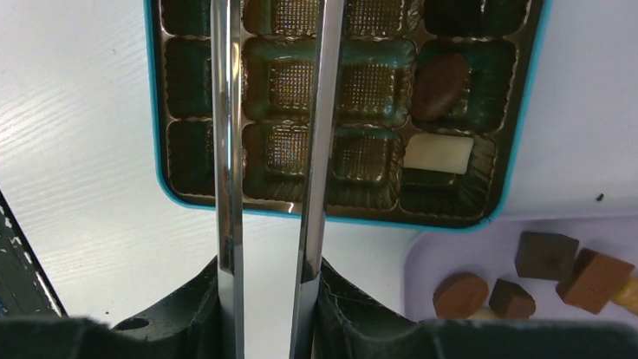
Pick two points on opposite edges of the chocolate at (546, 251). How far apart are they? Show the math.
Physical span ≈ 2.7 cm
Edges: (544, 278), (548, 233)
Span in the image = sqrt((548 - 544)^2 + (278 - 233)^2) = 45 px
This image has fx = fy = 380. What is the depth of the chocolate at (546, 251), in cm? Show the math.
Distance from the camera = focal length * physical span / span in the image = 380 * 2.7 / 45 = 22.8 cm
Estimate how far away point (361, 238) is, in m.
0.257
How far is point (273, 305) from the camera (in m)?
0.288
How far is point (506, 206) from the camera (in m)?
0.230
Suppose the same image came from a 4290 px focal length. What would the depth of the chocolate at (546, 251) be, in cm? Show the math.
Distance from the camera = focal length * physical span / span in the image = 4290 * 2.7 / 45 = 257.4 cm
